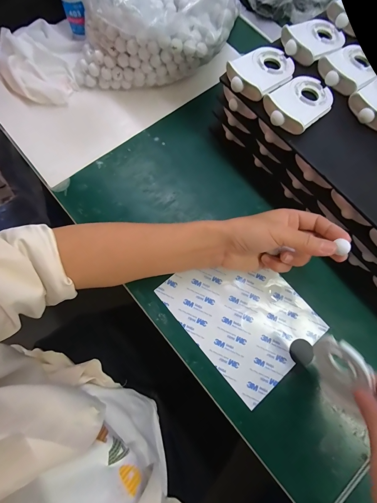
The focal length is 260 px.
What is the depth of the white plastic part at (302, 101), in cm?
29.3
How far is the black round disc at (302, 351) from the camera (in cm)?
30.2
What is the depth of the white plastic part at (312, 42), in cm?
32.2
